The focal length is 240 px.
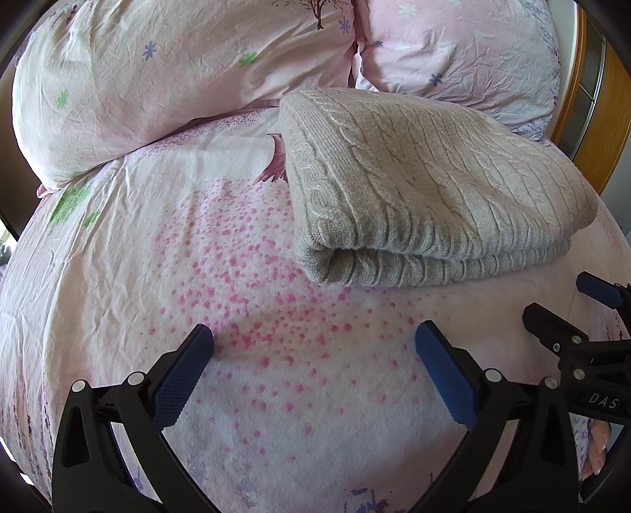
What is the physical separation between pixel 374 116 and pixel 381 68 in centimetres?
20.0

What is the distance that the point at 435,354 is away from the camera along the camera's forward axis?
87mm

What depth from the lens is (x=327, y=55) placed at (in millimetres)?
218

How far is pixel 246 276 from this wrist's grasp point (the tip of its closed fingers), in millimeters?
45

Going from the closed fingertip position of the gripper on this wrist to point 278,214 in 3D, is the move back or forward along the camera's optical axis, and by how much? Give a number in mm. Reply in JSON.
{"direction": "forward", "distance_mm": 28}

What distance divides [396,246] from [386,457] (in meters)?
0.094

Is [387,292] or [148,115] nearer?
[387,292]

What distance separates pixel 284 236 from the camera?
14.8 centimetres

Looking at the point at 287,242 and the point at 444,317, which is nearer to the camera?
the point at 444,317

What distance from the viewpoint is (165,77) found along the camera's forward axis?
0.167 m

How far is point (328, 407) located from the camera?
0.092 meters

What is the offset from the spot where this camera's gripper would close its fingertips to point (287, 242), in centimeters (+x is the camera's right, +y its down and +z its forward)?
(-1.6, -4.4, 1.5)

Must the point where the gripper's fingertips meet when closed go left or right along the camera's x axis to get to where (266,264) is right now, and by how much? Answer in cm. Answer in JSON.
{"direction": "left", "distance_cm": 2.7}

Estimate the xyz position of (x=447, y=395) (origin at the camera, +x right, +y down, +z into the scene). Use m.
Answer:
(0.050, 0.053, 0.072)

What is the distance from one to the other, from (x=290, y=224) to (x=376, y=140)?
73 mm

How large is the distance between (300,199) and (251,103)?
0.242 m

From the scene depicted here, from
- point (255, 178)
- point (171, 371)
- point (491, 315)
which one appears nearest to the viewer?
point (171, 371)

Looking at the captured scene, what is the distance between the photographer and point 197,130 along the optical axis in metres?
0.247

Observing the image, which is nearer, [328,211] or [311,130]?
[328,211]

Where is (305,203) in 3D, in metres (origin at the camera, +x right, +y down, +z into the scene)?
(-0.004, -0.022, 0.098)

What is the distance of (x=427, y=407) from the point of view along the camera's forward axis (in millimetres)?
89

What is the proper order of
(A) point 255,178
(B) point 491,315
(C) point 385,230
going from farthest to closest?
(A) point 255,178, (B) point 491,315, (C) point 385,230

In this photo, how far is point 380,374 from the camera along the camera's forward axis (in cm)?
10.0

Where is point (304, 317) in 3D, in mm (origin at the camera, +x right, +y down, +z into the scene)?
(-6, 30, 119)

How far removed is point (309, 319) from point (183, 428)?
3.40 inches

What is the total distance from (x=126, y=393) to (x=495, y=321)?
17.7 cm

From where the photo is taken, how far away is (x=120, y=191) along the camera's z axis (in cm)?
18.8
